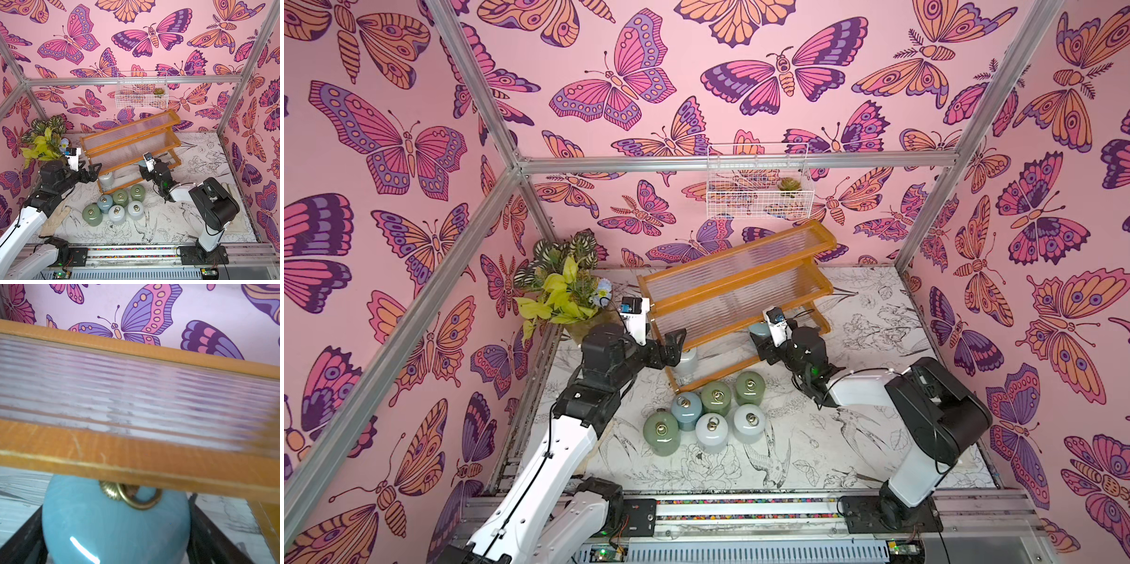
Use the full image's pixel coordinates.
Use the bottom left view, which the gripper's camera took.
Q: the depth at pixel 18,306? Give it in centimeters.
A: Close to 46.2 cm.
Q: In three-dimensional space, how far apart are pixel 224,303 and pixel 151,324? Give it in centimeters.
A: Approximately 14.3 cm.
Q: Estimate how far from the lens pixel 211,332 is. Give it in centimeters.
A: 34.9 cm from the camera.
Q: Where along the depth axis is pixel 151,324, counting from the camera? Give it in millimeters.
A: 374 mm from the camera.
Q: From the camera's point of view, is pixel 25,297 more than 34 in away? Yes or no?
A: No.
